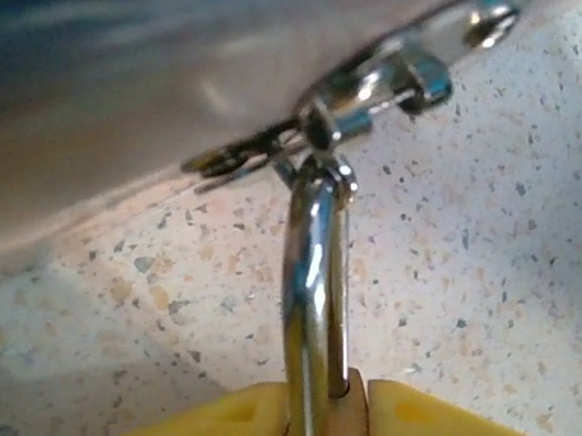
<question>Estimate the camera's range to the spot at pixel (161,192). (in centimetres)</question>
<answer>11.1 cm</answer>
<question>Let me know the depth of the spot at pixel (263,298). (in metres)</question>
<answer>0.115 m</answer>
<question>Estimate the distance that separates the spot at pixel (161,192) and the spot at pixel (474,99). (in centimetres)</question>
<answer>9.5 cm</answer>
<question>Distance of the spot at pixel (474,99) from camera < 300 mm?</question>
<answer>yes</answer>
